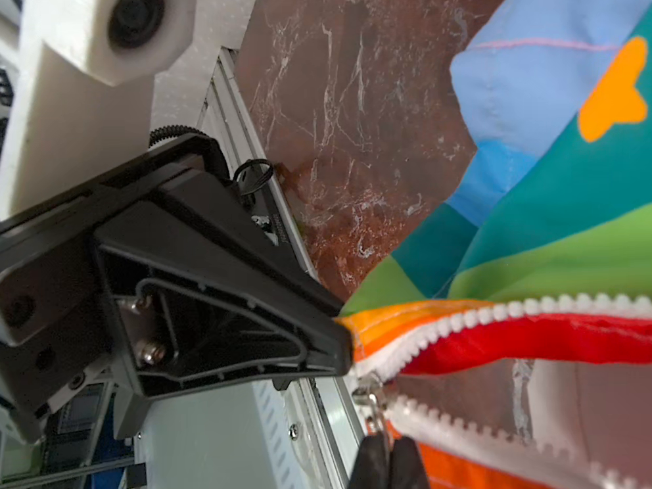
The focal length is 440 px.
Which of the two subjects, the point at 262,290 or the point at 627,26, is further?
the point at 262,290

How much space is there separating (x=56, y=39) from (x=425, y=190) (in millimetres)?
173

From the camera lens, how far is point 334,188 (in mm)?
319

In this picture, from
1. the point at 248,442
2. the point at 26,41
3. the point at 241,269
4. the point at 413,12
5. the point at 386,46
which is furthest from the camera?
the point at 248,442

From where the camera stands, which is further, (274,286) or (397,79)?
(397,79)

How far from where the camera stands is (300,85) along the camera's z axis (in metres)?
0.376

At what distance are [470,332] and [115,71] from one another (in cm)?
11.1

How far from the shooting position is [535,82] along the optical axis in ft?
0.387

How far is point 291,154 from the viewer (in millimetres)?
382

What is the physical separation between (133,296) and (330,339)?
0.201 feet

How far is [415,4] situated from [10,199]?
219 millimetres

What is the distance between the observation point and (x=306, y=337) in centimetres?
14.0

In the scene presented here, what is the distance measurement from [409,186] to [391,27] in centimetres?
10.2

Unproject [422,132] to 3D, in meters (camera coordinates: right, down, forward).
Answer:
(0.055, -0.059, 0.240)

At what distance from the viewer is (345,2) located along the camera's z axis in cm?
32.2

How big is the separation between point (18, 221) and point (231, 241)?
0.060m

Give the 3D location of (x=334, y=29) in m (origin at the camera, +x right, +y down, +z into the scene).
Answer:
(0.007, -0.156, 0.334)

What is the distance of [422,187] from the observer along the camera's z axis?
0.238m

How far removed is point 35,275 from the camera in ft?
0.425

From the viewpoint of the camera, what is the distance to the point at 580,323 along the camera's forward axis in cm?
10.1

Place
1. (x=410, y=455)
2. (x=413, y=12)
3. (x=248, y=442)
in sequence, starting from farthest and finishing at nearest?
(x=248, y=442) → (x=413, y=12) → (x=410, y=455)

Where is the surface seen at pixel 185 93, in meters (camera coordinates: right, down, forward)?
(-0.184, -0.192, 0.611)
